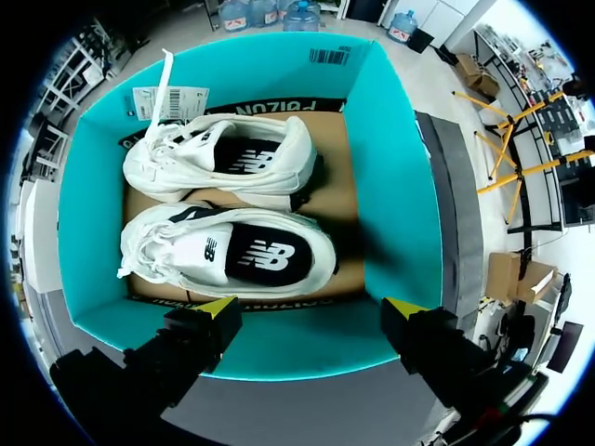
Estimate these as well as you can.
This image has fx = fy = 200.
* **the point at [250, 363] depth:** 108 mm
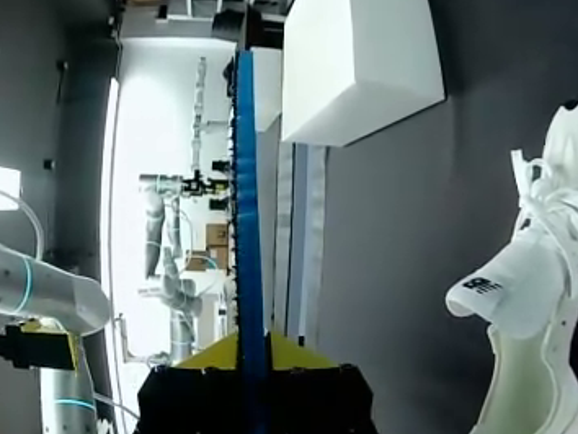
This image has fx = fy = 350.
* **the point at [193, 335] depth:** 1822 mm
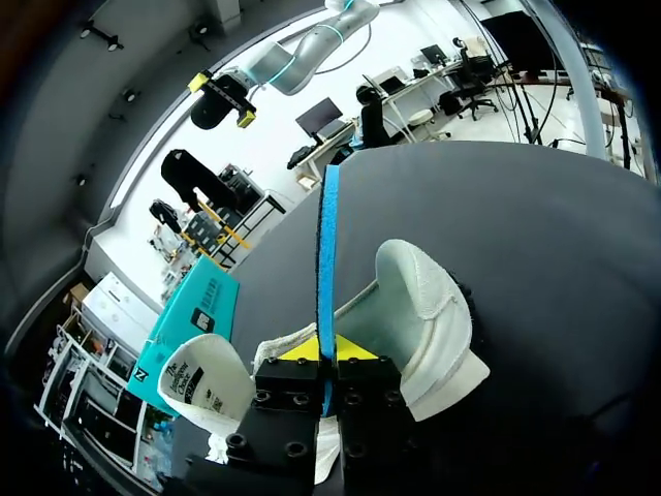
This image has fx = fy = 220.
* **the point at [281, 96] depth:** 2445 mm
